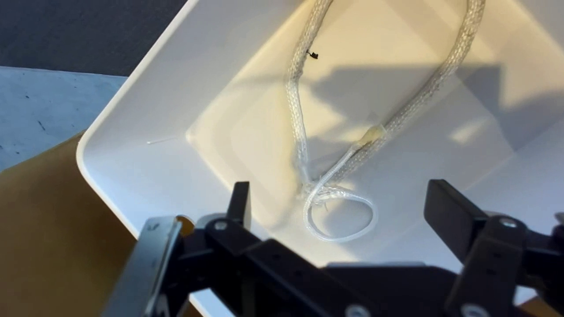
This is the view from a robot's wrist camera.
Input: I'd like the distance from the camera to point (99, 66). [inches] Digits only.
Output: 48.1
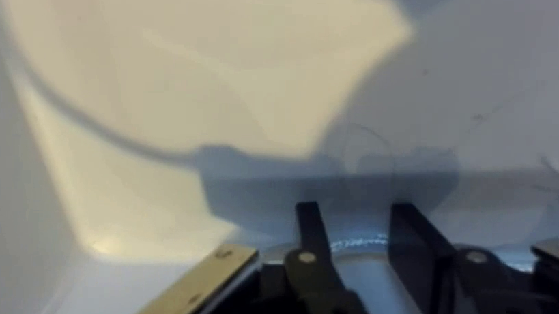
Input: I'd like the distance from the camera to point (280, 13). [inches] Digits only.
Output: 5.7
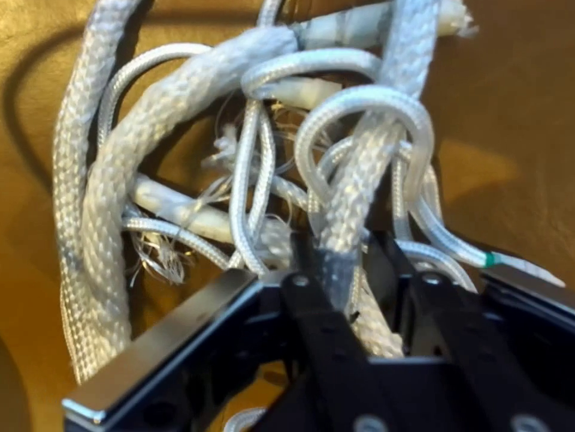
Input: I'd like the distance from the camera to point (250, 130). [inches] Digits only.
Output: 7.1
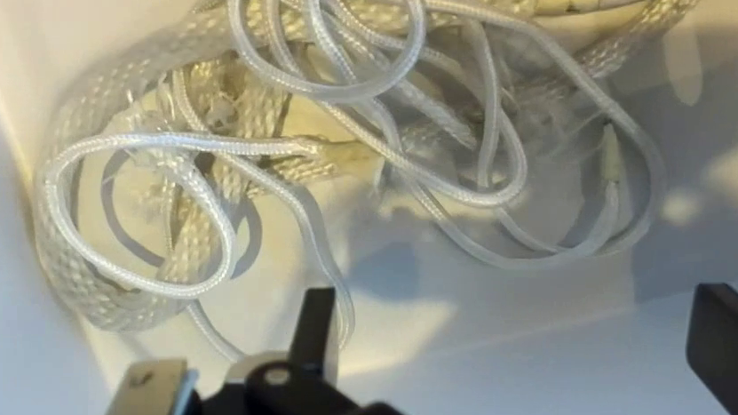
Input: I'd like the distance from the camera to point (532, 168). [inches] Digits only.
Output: 11.5
